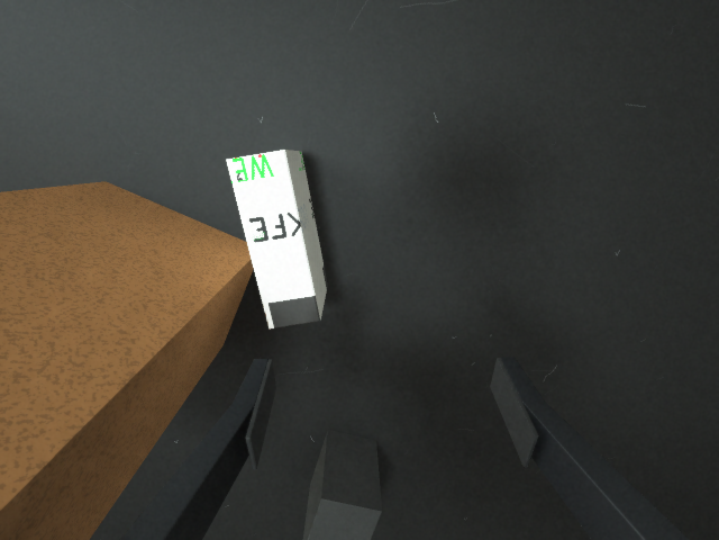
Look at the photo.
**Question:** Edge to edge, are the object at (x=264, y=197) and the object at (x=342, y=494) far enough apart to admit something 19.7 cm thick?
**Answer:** no

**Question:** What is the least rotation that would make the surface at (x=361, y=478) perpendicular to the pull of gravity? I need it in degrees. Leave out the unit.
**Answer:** 90

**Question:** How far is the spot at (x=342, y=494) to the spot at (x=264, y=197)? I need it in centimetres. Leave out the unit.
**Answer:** 20.7

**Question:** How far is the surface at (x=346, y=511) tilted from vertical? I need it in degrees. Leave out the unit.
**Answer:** 88

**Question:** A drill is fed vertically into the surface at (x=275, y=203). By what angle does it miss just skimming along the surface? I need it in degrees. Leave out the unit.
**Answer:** 90

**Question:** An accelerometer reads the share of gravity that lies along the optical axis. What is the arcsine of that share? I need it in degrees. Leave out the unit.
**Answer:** 73

